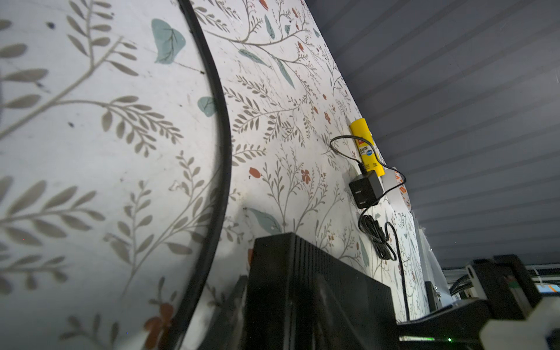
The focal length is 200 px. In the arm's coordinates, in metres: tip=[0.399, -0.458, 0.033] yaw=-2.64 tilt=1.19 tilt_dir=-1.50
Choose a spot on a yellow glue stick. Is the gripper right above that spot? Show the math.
Yellow glue stick: pixel (358, 127)
Going straight down, the gripper lands at: (278, 288)
Gap right in the image ≈ 0.197 m
Gap up in the image ≈ 0.230 m
Image right, in the arm's axes = (cos(yaw), sin(yaw)) = (cos(-2.64), sin(-2.64)) = (-0.877, -0.481)
Image up, in the arm's axes = (-sin(yaw), cos(yaw)) = (0.481, -0.877)
Move = gap right × image right + gap up × image up = 0.197 × (-0.877, -0.481) + 0.230 × (0.481, -0.877) = (-0.062, -0.296) m
Target = tip + move = (0.399, -0.458) + (-0.062, -0.296) = (0.337, -0.754) m
Length of the move = √((-0.062)² + (-0.296)²) = 0.302 m
Lined up (within 0.02 m)? 0.302 ≥ 0.02, so no
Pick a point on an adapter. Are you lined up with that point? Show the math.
Adapter: pixel (366, 187)
Going straight down, the gripper lands at: (278, 288)
Gap right in the image ≈ 0.157 m
Gap up in the image ≈ 0.108 m
Image right, in the arm's axes = (cos(yaw), sin(yaw)) = (cos(-2.64), sin(-2.64)) = (-0.877, -0.481)
Image up, in the arm's axes = (-sin(yaw), cos(yaw)) = (0.481, -0.877)
Move = gap right × image right + gap up × image up = 0.157 × (-0.877, -0.481) + 0.108 × (0.481, -0.877) = (-0.086, -0.170) m
Target = tip + move = (0.399, -0.458) + (-0.086, -0.170) = (0.313, -0.628) m
Length of the move = √((-0.086)² + (-0.170)²) = 0.191 m
Lined up (within 0.02 m)? 0.191 ≥ 0.02, so no
